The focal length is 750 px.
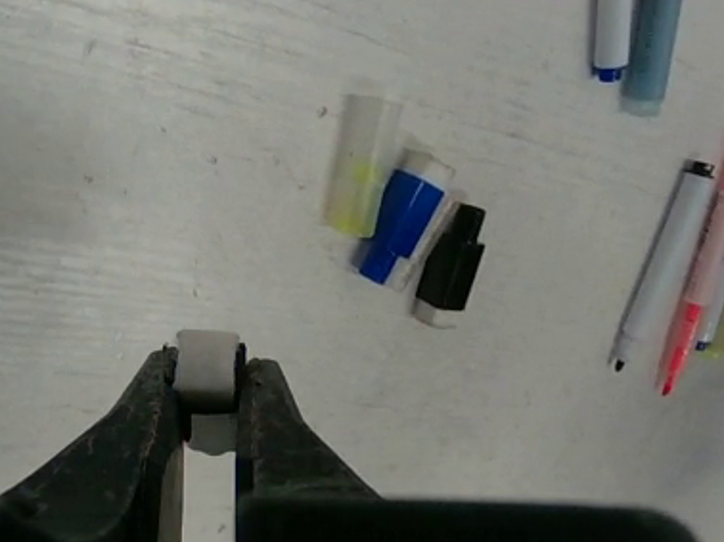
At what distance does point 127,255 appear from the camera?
0.191 m

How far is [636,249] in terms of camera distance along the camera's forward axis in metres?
0.310

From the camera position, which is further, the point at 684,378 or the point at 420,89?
the point at 684,378

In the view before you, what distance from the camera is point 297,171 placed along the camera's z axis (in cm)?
21.1

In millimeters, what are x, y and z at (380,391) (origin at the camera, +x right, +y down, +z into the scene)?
(6, 41, 261)

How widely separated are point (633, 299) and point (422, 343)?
106 mm

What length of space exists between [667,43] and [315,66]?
12.6 centimetres

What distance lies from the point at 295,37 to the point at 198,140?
0.122 ft

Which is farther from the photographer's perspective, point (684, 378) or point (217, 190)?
point (684, 378)

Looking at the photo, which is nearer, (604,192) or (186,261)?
(186,261)

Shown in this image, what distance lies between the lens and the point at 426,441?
0.929 ft

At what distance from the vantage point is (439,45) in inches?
8.79

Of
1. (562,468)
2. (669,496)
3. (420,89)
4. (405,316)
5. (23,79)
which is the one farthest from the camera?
(669,496)

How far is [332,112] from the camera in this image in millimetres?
211

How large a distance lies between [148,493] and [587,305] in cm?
25.2

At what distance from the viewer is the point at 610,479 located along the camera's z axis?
14.33 inches

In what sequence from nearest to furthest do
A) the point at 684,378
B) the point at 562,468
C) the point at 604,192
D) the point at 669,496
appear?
the point at 604,192, the point at 562,468, the point at 684,378, the point at 669,496

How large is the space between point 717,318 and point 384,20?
0.711 feet

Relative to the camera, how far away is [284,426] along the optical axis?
0.104m

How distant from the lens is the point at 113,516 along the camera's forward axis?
69 millimetres

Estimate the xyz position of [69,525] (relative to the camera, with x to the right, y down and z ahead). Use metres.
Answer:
(-0.026, 0.023, 0.065)

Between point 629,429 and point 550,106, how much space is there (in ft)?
0.559

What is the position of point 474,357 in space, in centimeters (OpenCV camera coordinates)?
(4.0, 3.1, 28.1)
